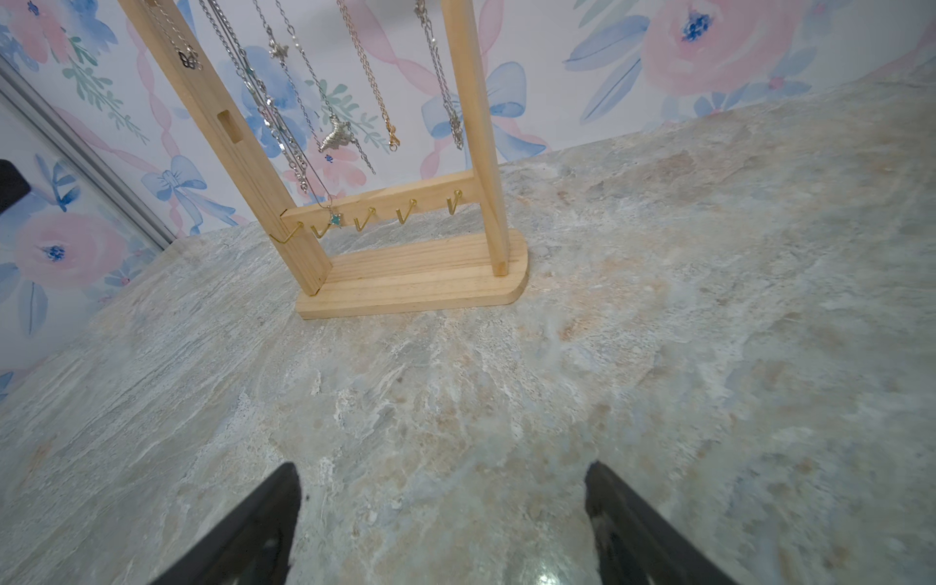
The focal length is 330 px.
### What is the projected distance from the fingertips to the jewelry display stand located at (463,271) along the approach direction? Round it.
Around 23 centimeters forward.

### quick check: the jewelry display stand located at (463,271) left or right of the tool tip
Easy: right.

